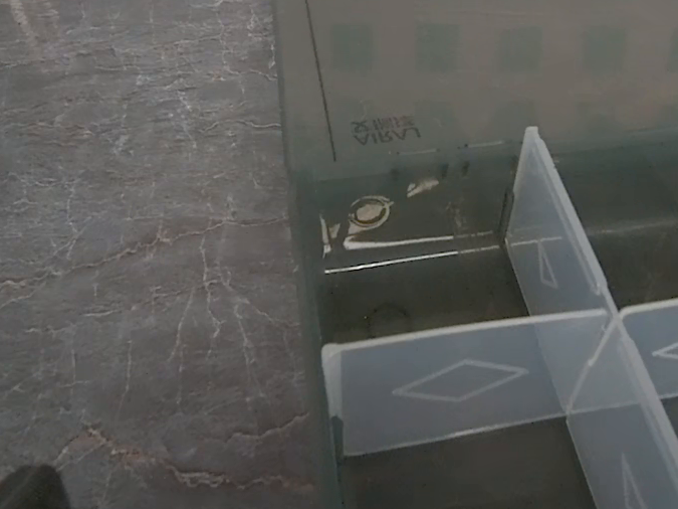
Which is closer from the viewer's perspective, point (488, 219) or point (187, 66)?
point (488, 219)

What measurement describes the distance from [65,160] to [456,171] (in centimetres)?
16.3

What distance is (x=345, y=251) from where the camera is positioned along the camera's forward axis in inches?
9.32

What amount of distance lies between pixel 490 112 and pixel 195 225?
132 mm

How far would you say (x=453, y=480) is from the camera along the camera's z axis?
203mm

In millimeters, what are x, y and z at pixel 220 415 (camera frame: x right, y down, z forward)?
(-35, 43, 219)

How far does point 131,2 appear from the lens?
34.6 cm

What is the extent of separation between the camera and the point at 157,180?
0.902ft

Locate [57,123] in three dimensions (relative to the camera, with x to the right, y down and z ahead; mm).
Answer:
(-120, -55, 295)

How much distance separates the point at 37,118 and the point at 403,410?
0.20 meters

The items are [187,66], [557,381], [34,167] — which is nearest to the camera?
[557,381]

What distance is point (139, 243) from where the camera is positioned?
257 millimetres

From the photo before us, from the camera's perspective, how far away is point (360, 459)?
0.21 m

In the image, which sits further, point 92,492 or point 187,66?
point 187,66

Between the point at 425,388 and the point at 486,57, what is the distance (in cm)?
18.2

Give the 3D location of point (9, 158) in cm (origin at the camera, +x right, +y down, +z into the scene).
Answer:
(-13.3, -3.9, 28.4)

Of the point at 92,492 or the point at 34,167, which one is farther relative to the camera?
the point at 34,167

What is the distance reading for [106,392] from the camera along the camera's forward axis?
0.739ft

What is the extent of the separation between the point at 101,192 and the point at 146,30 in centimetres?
10.1

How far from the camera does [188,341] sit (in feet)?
0.77

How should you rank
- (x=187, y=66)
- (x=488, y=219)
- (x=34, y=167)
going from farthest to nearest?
(x=187, y=66)
(x=34, y=167)
(x=488, y=219)

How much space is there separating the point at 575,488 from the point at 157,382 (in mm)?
129

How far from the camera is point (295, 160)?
0.807 ft
